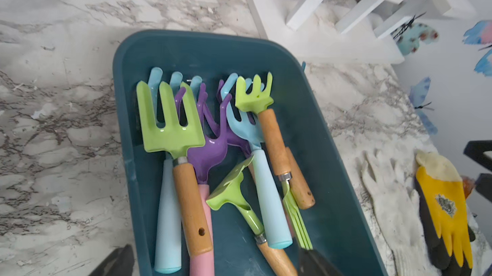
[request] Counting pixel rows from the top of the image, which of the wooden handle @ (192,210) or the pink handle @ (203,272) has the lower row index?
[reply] the wooden handle
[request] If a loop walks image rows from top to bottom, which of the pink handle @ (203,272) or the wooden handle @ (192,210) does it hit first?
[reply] the wooden handle
